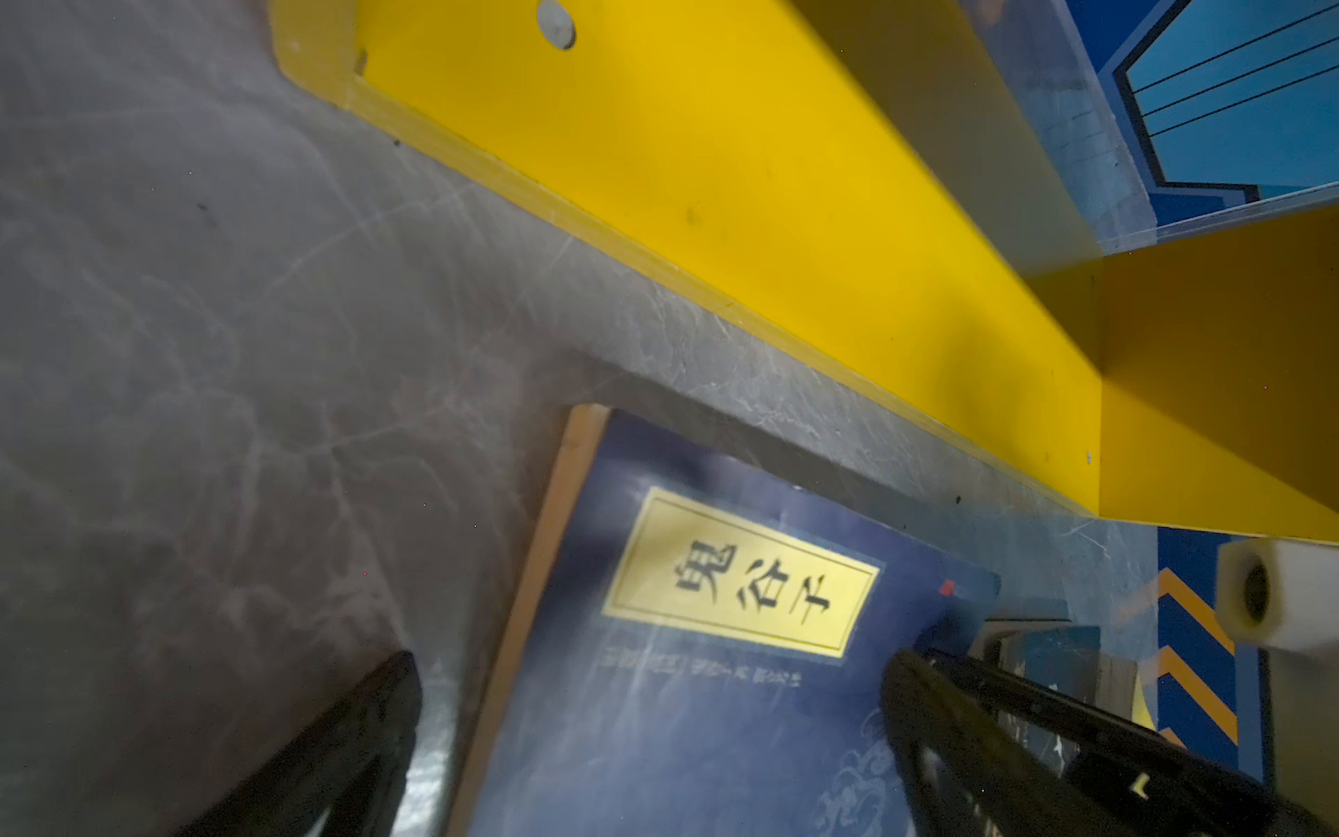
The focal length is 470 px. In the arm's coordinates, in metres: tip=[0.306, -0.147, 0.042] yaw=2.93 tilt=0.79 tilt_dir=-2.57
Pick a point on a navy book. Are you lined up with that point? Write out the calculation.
Navy book: pixel (718, 608)
Where the gripper would land if lowered vertically: (609, 655)
Offset right in the image ≈ 0.029 m
Offset up in the image ≈ 0.005 m
Image right, in the arm's axes = (cos(yaw), sin(yaw)) = (cos(2.93), sin(2.93)) = (-0.978, 0.210)
Image up, in the arm's axes = (-sin(yaw), cos(yaw)) = (-0.210, -0.978)
Move = offset right * image right + offset up * image up = 0.029 * (-0.978, 0.210) + 0.005 * (-0.210, -0.978) = (-0.029, 0.001) m
Target = tip + move = (0.306, -0.147) + (-0.029, 0.001) = (0.277, -0.146) m
Distance to move = sqrt((-0.029)^2 + 0.001^2) = 0.029 m
Lined up (within 0.02 m)? 0.029 >= 0.02, so no
